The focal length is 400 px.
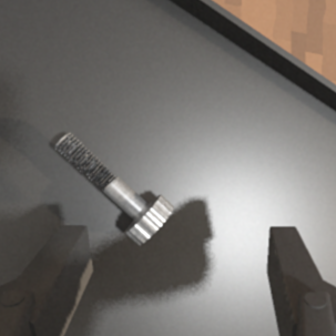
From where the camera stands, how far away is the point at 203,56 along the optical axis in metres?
0.167

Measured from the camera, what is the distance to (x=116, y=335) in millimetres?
159

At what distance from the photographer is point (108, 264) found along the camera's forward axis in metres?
0.159

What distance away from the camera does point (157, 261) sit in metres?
0.162

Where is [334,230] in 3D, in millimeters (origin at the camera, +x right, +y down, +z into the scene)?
(73, 28, 171)

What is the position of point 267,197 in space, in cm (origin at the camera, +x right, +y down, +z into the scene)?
(4.3, 1.3, 16.8)

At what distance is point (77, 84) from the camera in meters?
0.160

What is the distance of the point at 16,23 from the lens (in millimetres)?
158

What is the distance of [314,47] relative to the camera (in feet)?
0.578

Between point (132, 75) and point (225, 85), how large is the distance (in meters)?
0.038

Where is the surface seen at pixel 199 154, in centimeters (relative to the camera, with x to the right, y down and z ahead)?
(1.4, -0.6, 16.5)

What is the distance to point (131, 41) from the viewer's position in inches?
6.42

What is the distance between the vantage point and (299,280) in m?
0.094
